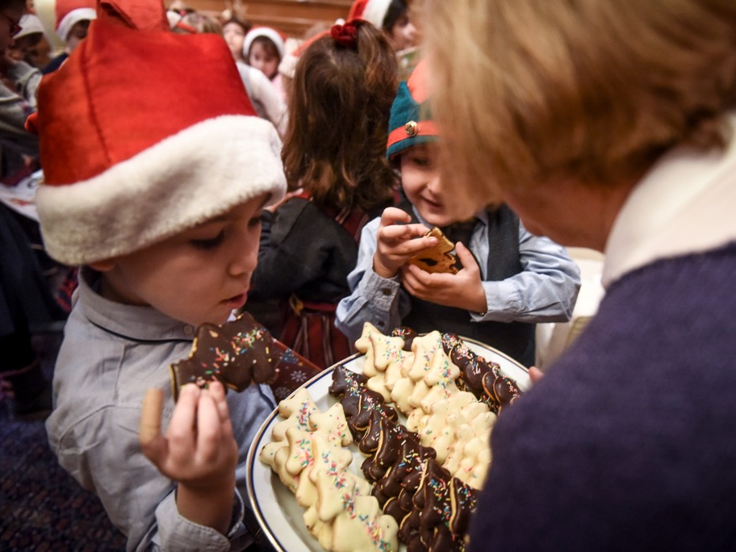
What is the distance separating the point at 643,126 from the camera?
15.6 inches

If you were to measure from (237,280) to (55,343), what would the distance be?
1966 millimetres

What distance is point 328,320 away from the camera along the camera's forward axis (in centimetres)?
131

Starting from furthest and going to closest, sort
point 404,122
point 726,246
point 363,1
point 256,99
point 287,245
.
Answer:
point 256,99 → point 363,1 → point 287,245 → point 404,122 → point 726,246

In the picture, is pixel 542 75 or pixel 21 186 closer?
pixel 542 75

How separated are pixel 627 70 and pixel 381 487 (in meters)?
0.72

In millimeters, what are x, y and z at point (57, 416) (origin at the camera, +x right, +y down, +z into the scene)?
(-462, 210, 742)

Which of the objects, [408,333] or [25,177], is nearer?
[408,333]

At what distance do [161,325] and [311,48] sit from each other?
2.63ft

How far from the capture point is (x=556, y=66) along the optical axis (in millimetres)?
384

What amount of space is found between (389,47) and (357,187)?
0.37 metres

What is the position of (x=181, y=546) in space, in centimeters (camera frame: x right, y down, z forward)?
(-25, 36, 66)

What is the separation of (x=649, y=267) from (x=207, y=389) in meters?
0.51

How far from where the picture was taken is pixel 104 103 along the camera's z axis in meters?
0.59

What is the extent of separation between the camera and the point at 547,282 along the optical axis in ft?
3.65

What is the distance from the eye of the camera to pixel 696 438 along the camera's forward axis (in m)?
0.31

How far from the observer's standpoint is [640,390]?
0.33m

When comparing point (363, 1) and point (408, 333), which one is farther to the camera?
point (363, 1)

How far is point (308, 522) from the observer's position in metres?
0.75

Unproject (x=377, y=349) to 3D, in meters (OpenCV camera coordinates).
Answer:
(0.02, 0.16, 1.04)

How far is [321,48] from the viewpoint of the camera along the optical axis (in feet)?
3.95

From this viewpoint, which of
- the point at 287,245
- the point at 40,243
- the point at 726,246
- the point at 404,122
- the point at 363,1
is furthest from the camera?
the point at 40,243

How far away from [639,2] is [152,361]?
0.77 m
